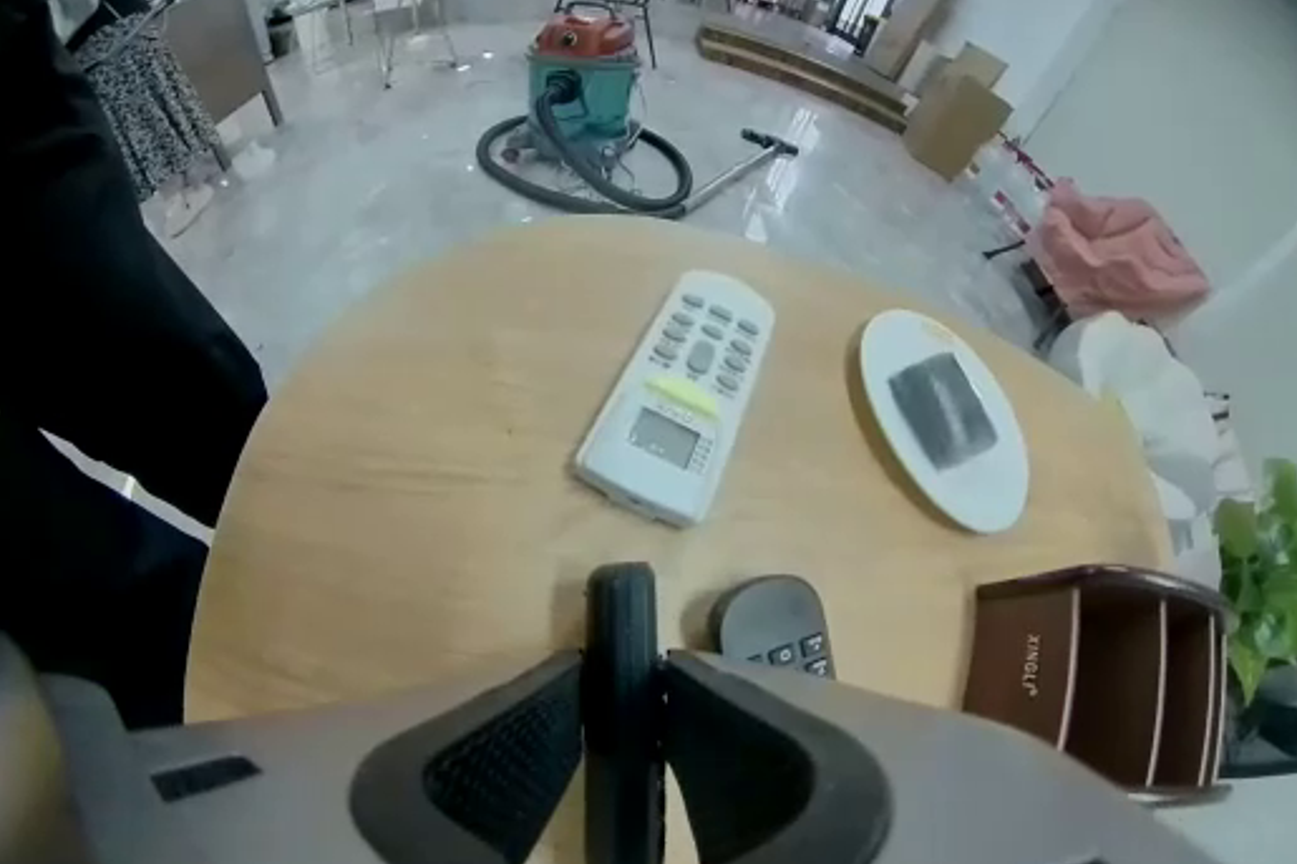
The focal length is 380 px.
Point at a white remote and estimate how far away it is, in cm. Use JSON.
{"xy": [656, 452], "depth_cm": 14.0}
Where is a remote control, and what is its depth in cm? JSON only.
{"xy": [769, 620], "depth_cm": 12.1}
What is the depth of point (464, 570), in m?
0.134
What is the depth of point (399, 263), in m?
0.777
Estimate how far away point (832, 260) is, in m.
1.003
